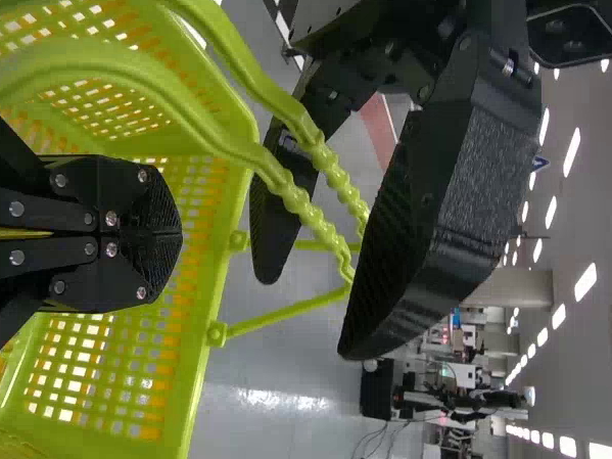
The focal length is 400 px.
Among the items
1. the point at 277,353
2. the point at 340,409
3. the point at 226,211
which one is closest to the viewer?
the point at 226,211

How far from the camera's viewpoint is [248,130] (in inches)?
15.87

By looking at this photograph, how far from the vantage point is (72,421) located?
13.49 inches

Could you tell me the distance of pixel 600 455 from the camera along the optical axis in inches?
198.68

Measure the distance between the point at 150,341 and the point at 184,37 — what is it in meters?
0.255

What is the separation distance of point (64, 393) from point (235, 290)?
1.669 m

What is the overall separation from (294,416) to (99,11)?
2.733 meters

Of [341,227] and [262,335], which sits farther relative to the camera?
[341,227]

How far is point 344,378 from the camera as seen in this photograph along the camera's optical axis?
3.596m

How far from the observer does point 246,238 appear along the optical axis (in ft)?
1.226

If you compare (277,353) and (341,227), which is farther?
(341,227)

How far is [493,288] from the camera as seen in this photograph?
849.9cm

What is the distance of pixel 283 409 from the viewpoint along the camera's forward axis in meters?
2.485

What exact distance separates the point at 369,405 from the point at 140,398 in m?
4.020

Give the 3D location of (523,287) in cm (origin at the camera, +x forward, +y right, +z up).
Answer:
(820.9, 452.4, -121.5)

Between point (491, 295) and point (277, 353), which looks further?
point (491, 295)

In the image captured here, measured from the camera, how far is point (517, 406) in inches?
139.76

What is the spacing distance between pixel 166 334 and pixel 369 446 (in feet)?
15.167

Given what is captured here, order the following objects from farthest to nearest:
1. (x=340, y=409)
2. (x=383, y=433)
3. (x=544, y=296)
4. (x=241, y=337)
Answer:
(x=544, y=296) → (x=383, y=433) → (x=340, y=409) → (x=241, y=337)

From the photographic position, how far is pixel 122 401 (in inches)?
13.33

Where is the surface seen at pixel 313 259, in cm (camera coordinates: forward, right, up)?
(293.4, 5.3, -21.6)

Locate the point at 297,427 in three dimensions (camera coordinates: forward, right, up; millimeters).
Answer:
(2675, -54, -1329)

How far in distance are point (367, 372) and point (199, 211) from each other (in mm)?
4015
